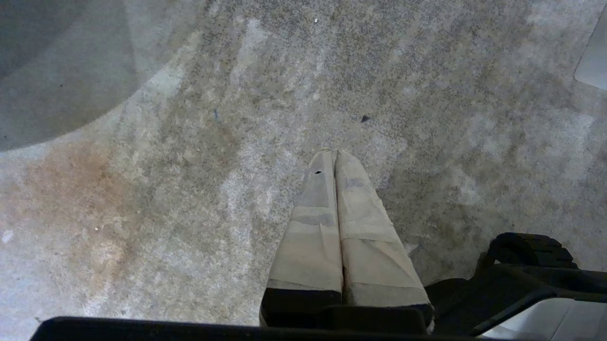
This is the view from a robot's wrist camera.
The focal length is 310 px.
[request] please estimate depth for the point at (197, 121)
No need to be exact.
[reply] Depth: 517mm.
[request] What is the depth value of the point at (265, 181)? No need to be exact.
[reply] Somewhere near 527mm.
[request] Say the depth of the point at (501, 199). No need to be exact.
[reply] Maybe 518mm.
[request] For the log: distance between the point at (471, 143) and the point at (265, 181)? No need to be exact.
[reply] roughly 352mm
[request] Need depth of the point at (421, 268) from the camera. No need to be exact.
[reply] About 538mm from the camera.
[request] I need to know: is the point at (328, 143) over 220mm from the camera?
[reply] yes
